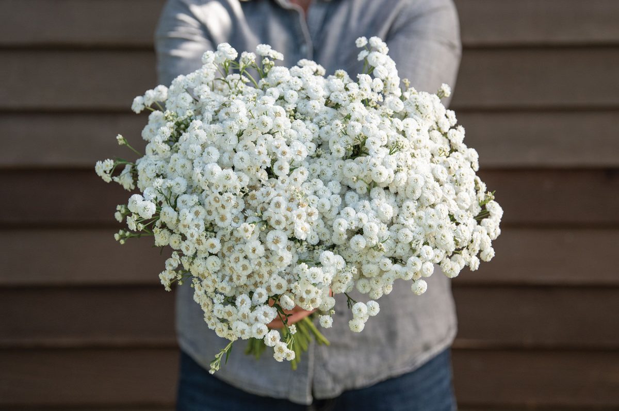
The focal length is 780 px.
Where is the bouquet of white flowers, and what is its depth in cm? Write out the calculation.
Location: (303, 192)
Opposite edges: (98, 173), (498, 204)
Apparent size = sqrt((498 - 98)^2 + (204 - 173)^2) = 401 px
True size ≈ 36.0 cm
Distance = focal length * true size / apparent size = 780 * 36.0 / 401 = 70.0 cm
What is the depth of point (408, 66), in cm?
91.4
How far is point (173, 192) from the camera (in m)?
0.70
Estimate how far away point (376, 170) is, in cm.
68.3
